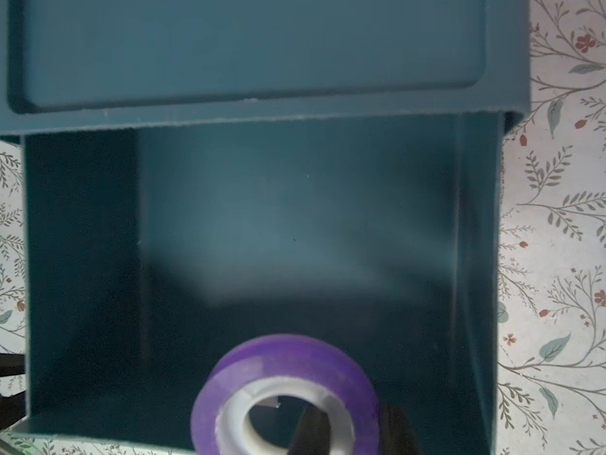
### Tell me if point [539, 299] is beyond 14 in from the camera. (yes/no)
no

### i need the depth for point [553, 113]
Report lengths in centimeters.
The depth is 27.1 cm.

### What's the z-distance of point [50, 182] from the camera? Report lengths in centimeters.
It's 17.1 cm away.

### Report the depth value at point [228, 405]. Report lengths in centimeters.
I'd say 10.0 cm.

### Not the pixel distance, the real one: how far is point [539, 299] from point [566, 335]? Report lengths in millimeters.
I get 38 mm.

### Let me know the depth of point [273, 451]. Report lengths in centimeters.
Maybe 10.3 cm.

